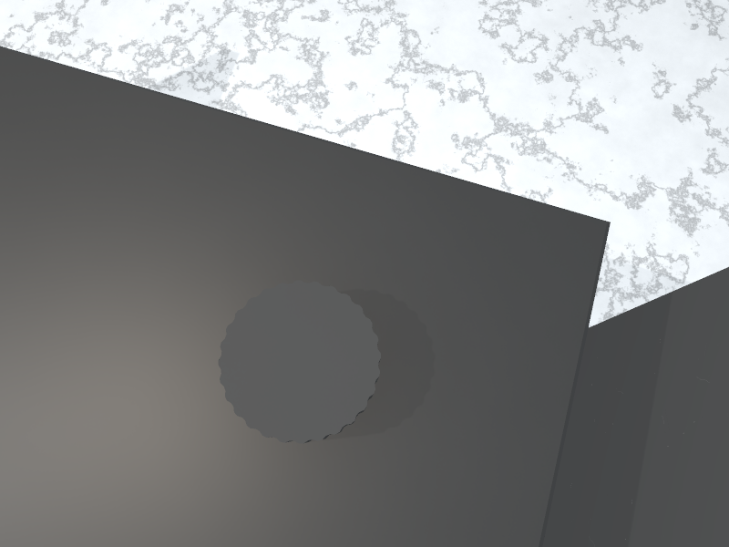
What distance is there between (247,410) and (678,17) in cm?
132.2

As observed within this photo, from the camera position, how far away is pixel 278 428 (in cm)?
18.9

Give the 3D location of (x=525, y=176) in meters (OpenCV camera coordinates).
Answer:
(0.300, -0.181, 1.082)

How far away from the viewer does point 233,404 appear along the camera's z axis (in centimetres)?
19.1

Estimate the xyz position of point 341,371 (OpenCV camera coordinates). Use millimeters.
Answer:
(-8, 33, 194)

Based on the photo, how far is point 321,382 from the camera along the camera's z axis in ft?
0.63

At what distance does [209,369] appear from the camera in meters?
0.22

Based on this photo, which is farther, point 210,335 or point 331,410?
point 210,335

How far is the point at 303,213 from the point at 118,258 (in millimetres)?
75

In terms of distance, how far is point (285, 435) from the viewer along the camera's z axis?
0.19 m

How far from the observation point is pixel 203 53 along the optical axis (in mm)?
1140

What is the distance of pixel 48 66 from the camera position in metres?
0.25

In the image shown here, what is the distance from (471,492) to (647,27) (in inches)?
48.84

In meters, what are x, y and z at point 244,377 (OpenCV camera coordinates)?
(-0.040, 0.035, 0.193)

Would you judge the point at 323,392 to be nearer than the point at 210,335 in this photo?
Yes

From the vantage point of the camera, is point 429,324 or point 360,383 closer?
point 360,383

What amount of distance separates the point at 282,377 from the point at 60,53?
1194mm

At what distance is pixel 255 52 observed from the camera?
1.14m

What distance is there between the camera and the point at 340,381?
193 millimetres

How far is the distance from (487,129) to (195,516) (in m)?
1.01
